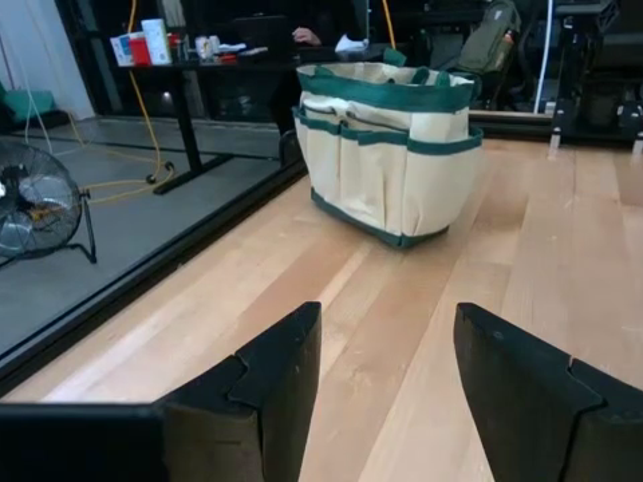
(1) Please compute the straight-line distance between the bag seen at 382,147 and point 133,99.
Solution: Roughly 3.99 metres.
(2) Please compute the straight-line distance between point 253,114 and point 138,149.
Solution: Roughly 0.96 metres.
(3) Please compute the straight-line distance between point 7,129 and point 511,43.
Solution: Roughly 3.42 metres.
